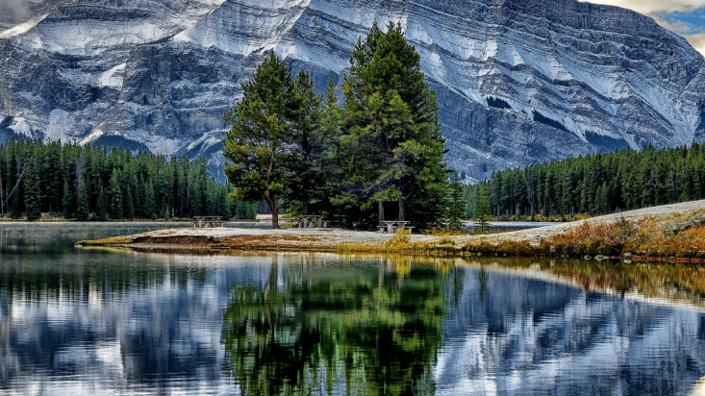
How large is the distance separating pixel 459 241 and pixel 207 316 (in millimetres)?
34422

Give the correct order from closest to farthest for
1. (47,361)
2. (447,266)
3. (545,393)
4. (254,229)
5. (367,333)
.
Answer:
(545,393)
(47,361)
(367,333)
(447,266)
(254,229)

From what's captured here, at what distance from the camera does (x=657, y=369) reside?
18.0 m

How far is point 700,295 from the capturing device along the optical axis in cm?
3220

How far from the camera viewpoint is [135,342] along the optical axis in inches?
831

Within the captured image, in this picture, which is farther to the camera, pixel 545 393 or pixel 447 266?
pixel 447 266

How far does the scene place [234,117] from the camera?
243 ft

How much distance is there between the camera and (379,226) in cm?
6949

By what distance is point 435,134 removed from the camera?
7308cm

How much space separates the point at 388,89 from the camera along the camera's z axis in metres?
69.9

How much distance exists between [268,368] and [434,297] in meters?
14.3

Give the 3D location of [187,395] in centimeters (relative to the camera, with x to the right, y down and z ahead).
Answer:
(-282, 337, 1532)

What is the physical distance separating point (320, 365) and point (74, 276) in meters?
25.0

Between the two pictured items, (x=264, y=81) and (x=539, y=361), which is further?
(x=264, y=81)

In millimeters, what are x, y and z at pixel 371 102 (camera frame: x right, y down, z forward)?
(1458, -7231, 67153)

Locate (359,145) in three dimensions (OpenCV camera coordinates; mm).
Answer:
(529, -4071, 69049)

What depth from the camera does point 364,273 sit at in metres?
41.5

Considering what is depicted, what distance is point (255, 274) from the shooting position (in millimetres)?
41552

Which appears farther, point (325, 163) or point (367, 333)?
point (325, 163)

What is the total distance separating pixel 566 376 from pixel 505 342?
407cm

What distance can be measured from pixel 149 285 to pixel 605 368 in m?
21.6

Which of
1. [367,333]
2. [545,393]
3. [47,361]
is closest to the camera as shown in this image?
[545,393]

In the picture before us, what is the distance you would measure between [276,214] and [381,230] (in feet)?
33.6
